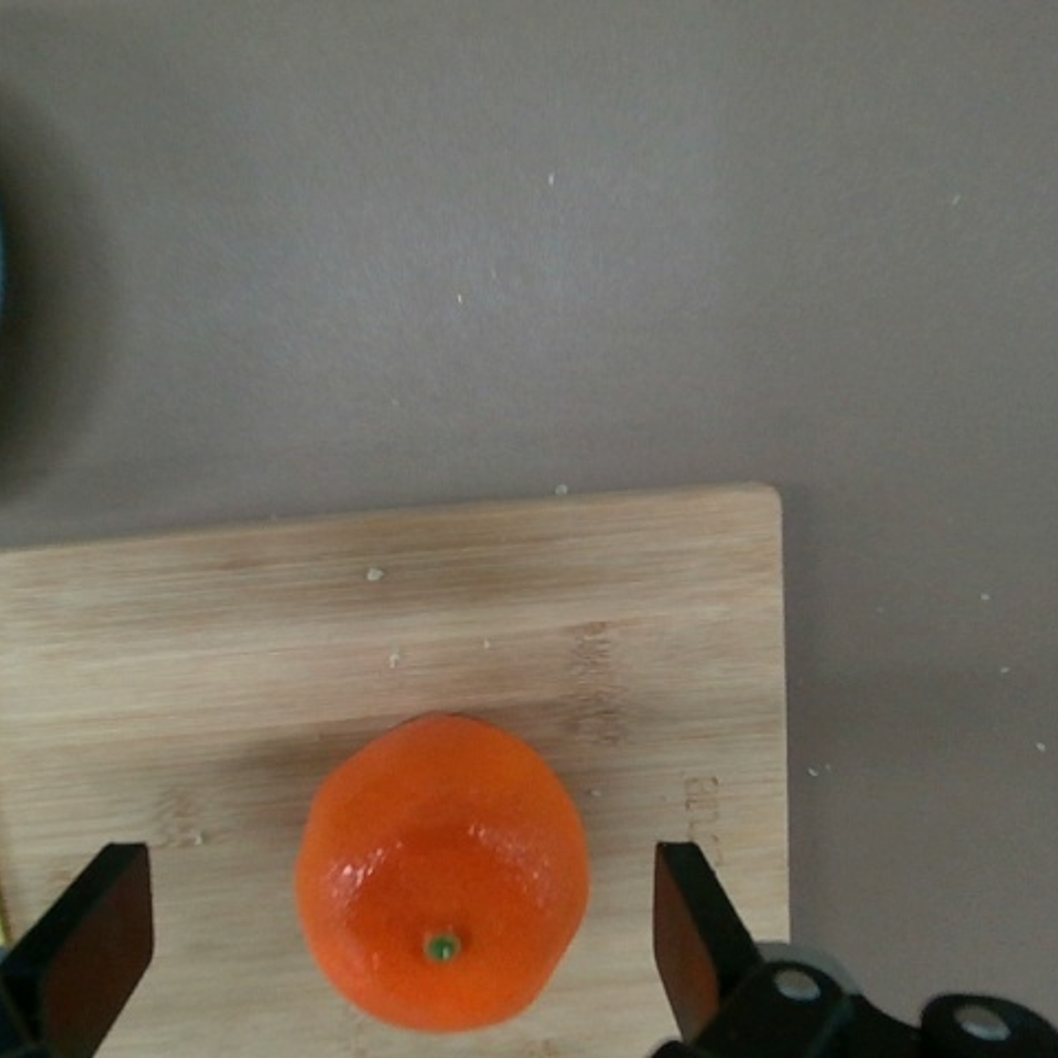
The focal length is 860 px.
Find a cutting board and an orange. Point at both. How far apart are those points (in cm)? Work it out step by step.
Cutting board: at (170, 688), depth ≈ 23.9 cm
Orange: at (444, 854), depth ≈ 19.3 cm
Difference across the image ≈ 8.3 cm
Depth difference = 23.9 - 19.3 = 4.6 cm
Distance = sqrt(difference across the image^2 + depth difference^2) = sqrt(8.3^2 + 4.6^2) = 9.5 cm
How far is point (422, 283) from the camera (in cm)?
24.0
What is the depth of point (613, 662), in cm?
24.3
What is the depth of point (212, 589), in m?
0.236
